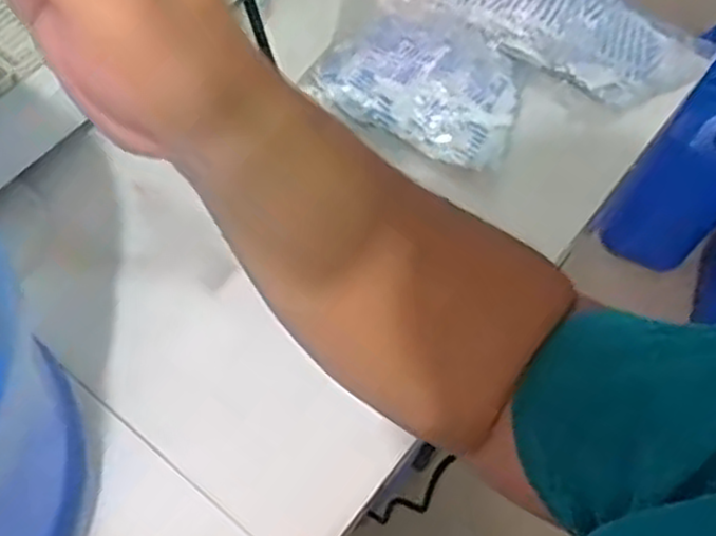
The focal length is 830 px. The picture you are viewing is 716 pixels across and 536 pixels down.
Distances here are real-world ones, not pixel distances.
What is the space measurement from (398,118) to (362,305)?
391 millimetres

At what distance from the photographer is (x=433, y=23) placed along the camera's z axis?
74.4 cm

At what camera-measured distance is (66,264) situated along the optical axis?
23.67 inches

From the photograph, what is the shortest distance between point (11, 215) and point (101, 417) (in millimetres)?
162

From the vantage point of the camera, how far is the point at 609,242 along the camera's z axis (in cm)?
173.0

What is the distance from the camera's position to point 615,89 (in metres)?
0.732

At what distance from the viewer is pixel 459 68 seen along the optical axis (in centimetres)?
70.0

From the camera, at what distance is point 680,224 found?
1.613m

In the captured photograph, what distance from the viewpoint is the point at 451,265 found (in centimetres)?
32.6

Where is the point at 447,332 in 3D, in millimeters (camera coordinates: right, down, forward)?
(35, 26, 337)

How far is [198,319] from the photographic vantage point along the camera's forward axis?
585 millimetres

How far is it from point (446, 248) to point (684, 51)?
55.0cm

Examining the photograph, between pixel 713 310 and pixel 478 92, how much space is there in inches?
49.76

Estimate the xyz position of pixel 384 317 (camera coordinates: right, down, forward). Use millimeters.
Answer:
(10, 19, 327)

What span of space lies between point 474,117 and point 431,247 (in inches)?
15.13

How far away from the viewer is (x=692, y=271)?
5.650 feet

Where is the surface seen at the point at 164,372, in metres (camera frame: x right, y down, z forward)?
(-0.138, 0.074, 0.581)

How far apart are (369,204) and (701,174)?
4.388 ft
